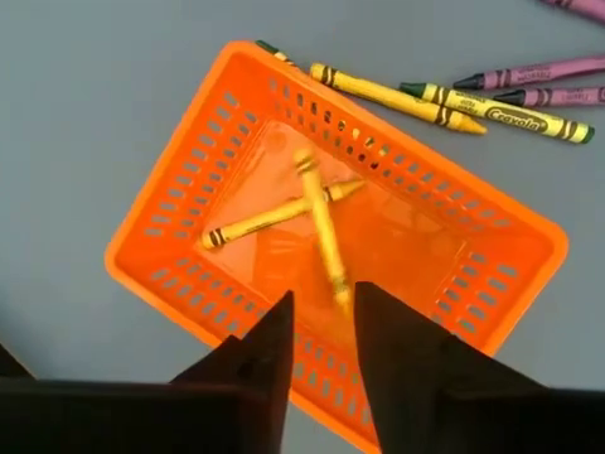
Question: Quick check: how far is pixel [149, 266] from pixel [535, 24]? I need it in centimetres. Just the number.
Answer: 21.8

Question: What depth does the camera see pixel [330, 387] at? I need it in centimetres. Just the number.
Answer: 18.2

Question: I want to know how far pixel [535, 24] is from the camera. I need it in centimetres. Just the number.
Answer: 20.5

Question: How much more distant than pixel [294, 384] is pixel [218, 172]? I need it in centimetres. Just the number.
Answer: 3.4

Question: Depth comparison between pixel [149, 266] and pixel [136, 95]: which is farther?
Answer: pixel [136, 95]

Question: Judging from the image, how far is pixel [584, 20] from pixel [136, 95]? I need it in centimetres. Just the number.
Answer: 23.1

